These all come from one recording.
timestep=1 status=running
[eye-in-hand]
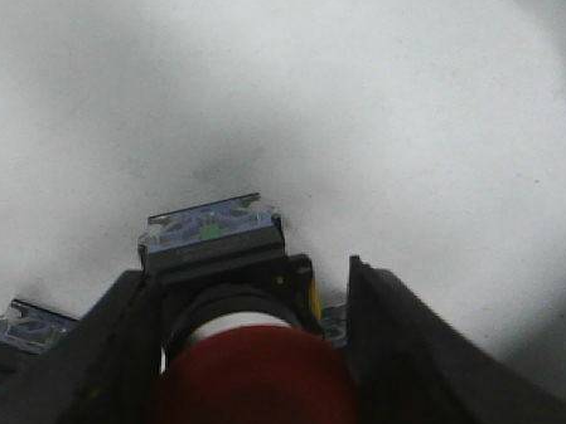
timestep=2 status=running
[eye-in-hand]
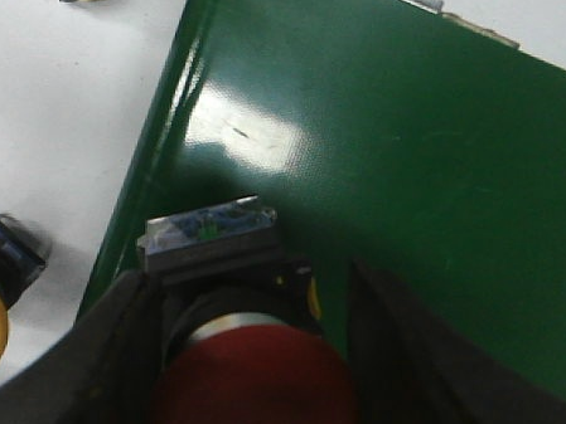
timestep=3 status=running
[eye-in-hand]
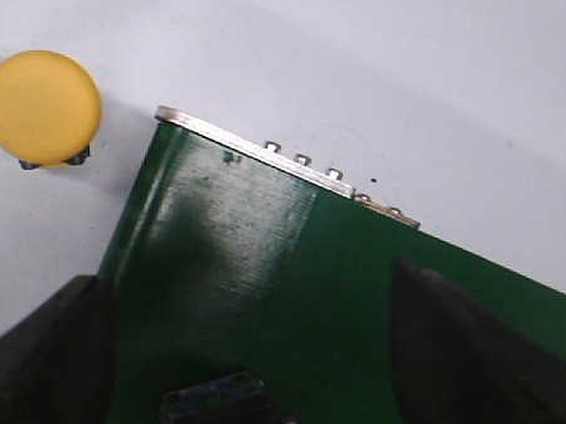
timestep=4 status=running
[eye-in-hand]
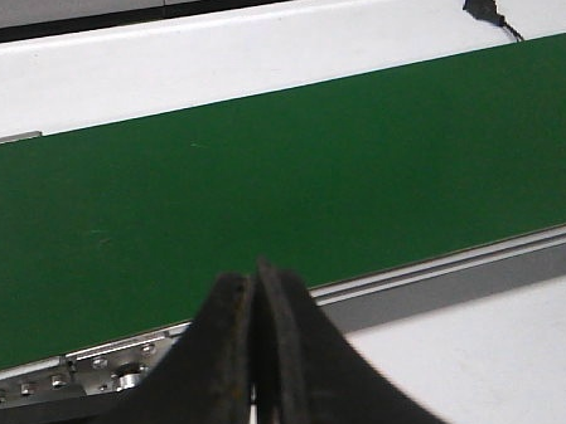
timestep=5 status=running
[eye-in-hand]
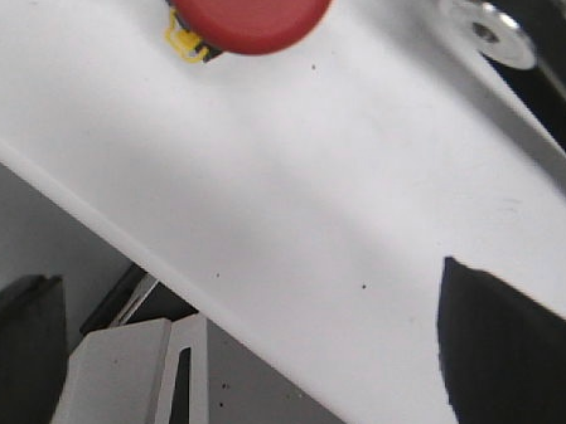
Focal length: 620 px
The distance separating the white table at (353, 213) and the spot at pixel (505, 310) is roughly 13.0 cm.
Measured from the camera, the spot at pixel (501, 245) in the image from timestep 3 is 34.5 cm away.
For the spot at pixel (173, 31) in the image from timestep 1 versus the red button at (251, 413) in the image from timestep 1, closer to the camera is the red button at (251, 413) in the image from timestep 1.
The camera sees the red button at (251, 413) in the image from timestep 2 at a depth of 10.9 cm.
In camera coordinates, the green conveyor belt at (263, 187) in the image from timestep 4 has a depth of 36.9 cm.
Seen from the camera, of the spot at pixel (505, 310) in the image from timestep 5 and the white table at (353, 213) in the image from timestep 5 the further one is the white table at (353, 213) in the image from timestep 5.
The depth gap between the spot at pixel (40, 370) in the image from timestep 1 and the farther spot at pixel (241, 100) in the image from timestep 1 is 9.7 cm.
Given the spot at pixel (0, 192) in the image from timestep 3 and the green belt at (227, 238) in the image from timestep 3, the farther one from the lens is the spot at pixel (0, 192) in the image from timestep 3.
